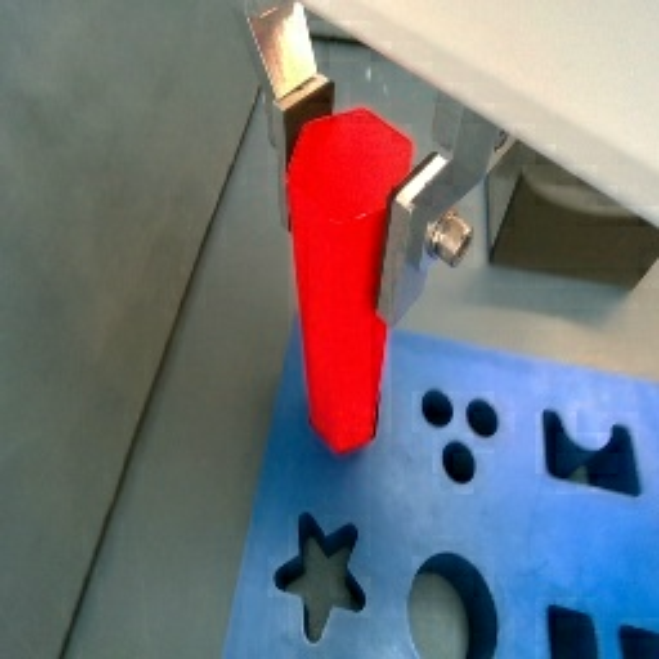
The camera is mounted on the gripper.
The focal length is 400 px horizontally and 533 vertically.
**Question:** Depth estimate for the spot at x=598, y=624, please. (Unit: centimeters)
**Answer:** Estimated at 19.3cm.

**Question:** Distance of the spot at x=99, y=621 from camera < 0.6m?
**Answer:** yes

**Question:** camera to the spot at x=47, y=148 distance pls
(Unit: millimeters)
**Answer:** About 263mm from the camera.

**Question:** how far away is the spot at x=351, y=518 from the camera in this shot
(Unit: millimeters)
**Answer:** 217mm or so.

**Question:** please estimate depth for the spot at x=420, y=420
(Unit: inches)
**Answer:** It's 9.4in away.

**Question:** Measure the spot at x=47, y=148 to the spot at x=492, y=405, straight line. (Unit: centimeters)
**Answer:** Approximately 31.0cm.

